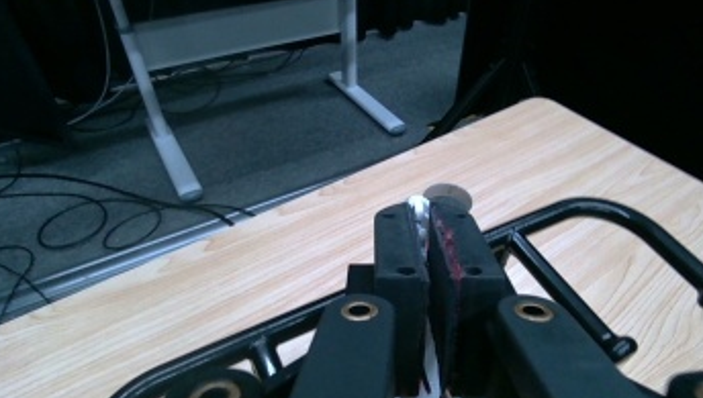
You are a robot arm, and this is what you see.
[request] Please tell me the depth of the spot at pixel x=293, y=74 as seen from the camera. Answer in a sentence.
[reply] The depth is 1.97m.
[request] Please tell me the depth of the spot at pixel x=411, y=339 as seen from the camera. Answer in a sentence.
[reply] The depth is 0.08m.
[request] Please tell me the depth of the spot at pixel x=207, y=70 as seen from the camera. Answer in a sentence.
[reply] The depth is 1.99m.
[request] Please tell me the depth of the spot at pixel x=601, y=162 as seen from the camera. Answer in a sentence.
[reply] The depth is 0.48m.
[request] Please tell me the depth of the spot at pixel x=325, y=139 as seen from the camera. Answer in a sentence.
[reply] The depth is 1.62m.
